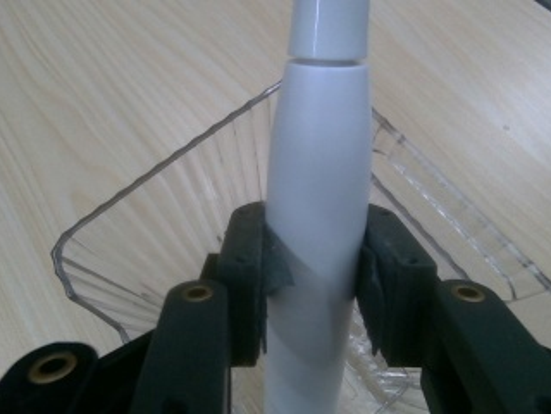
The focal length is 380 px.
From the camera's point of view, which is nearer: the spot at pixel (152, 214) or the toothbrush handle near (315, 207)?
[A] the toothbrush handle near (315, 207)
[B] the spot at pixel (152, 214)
[A]
